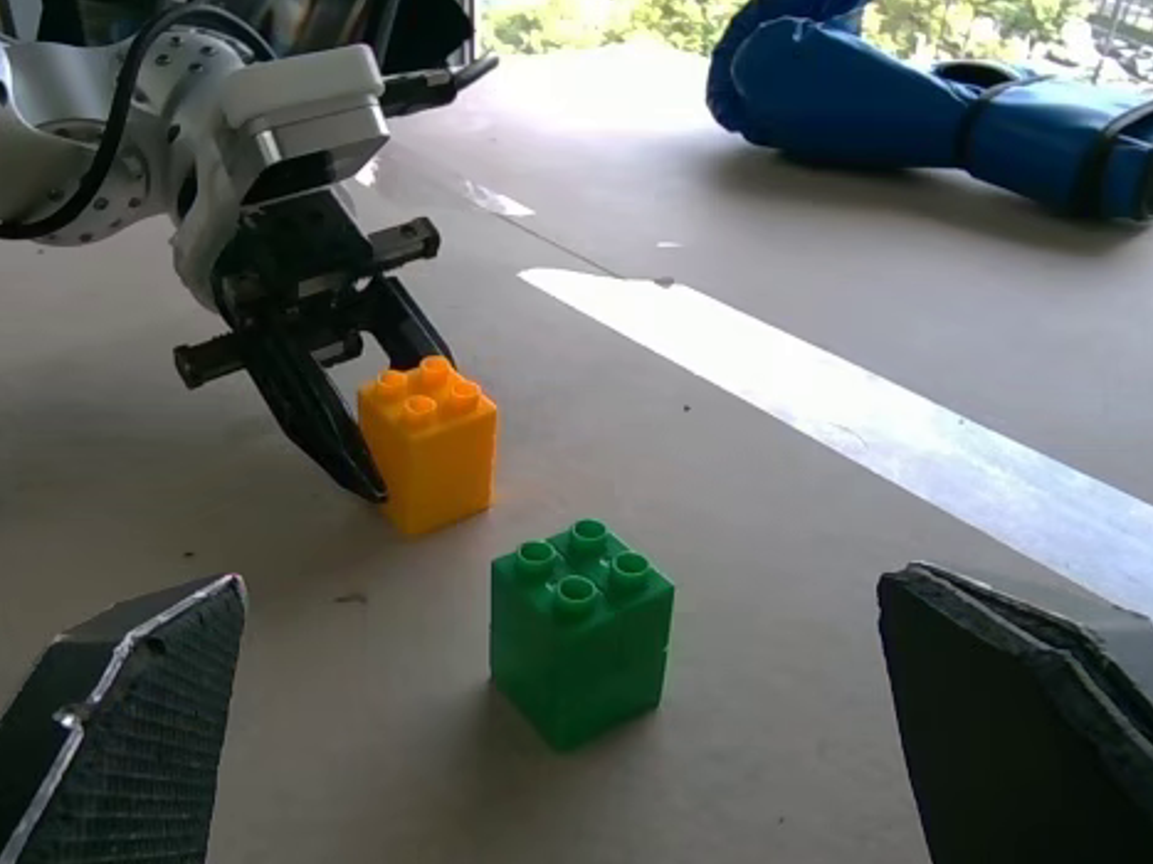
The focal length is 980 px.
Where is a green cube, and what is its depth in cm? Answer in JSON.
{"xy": [581, 606], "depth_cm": 20.4}
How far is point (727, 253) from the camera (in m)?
0.475
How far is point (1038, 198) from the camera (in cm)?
52.2
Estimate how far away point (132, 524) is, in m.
0.290
